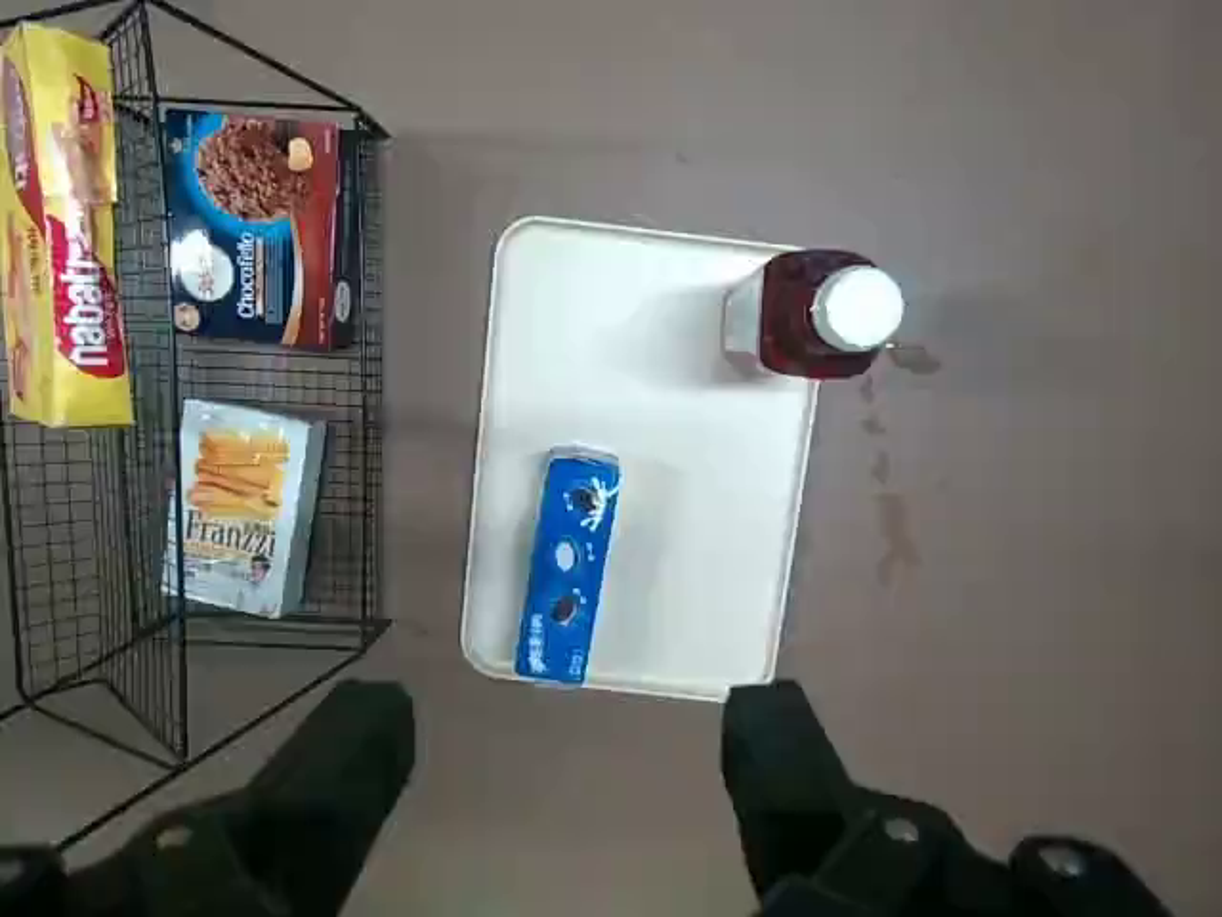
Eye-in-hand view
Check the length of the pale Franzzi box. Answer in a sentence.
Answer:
I make the pale Franzzi box about 15.7 centimetres.
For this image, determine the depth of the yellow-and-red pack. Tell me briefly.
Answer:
36.6 centimetres or so.
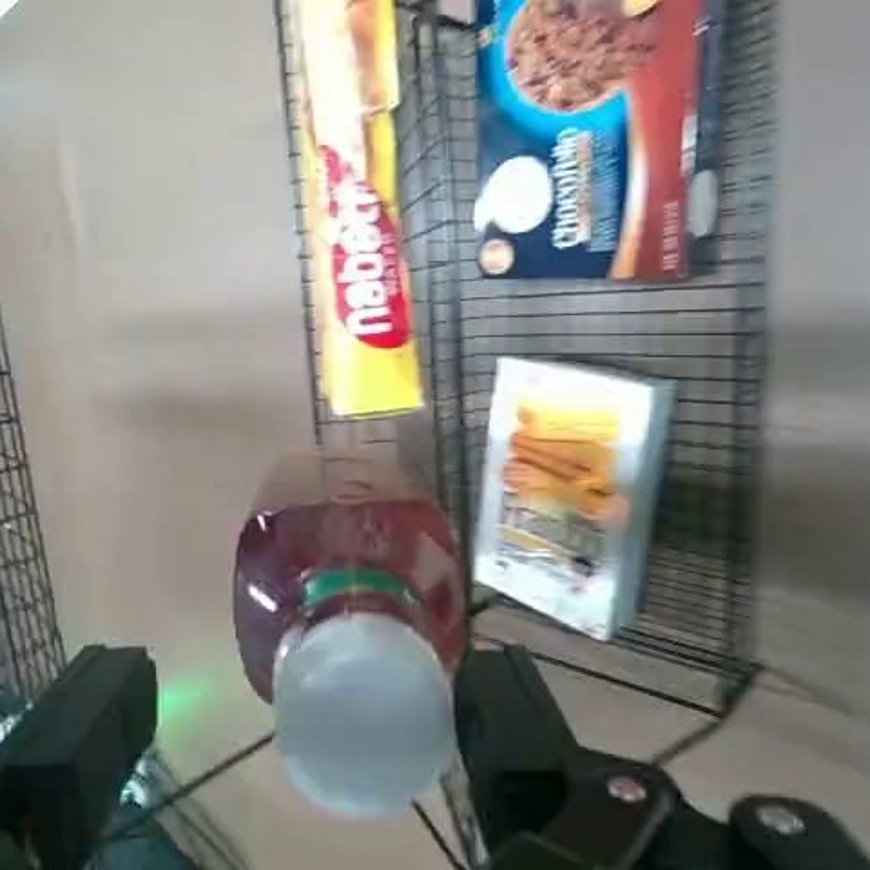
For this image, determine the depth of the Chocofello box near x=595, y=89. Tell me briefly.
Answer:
35.0 centimetres or so.
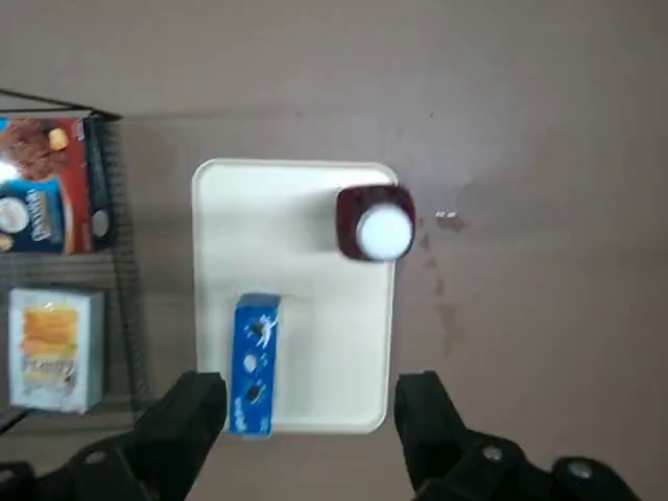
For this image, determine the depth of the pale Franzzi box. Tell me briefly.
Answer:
50.6 centimetres or so.
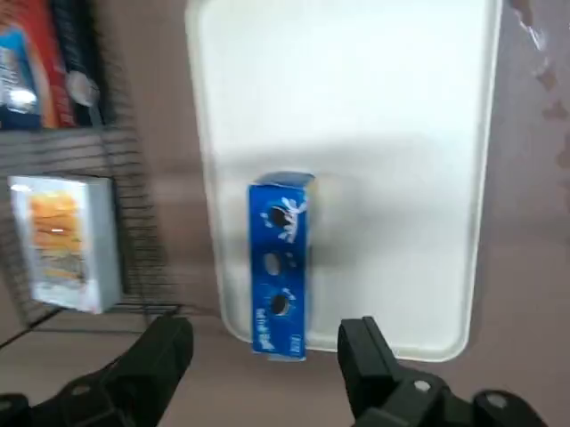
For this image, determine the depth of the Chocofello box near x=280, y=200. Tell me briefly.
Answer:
30.3 centimetres or so.
